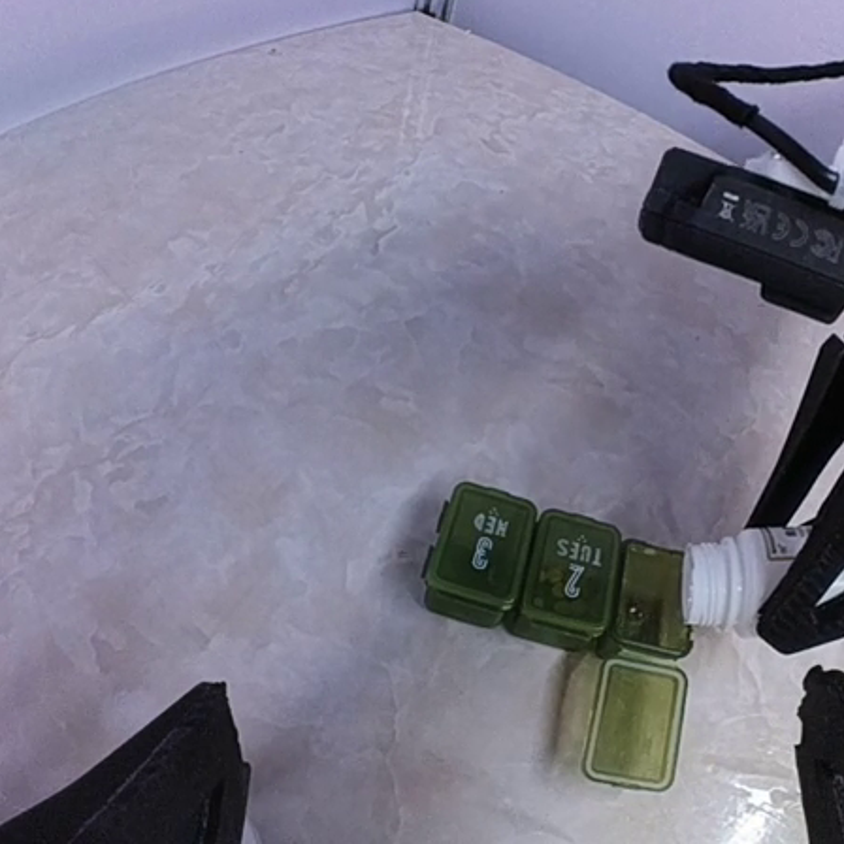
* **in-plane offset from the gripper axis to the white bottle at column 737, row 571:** 6.4 cm to the right; 3.7 cm down
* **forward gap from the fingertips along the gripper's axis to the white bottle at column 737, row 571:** 7.5 cm
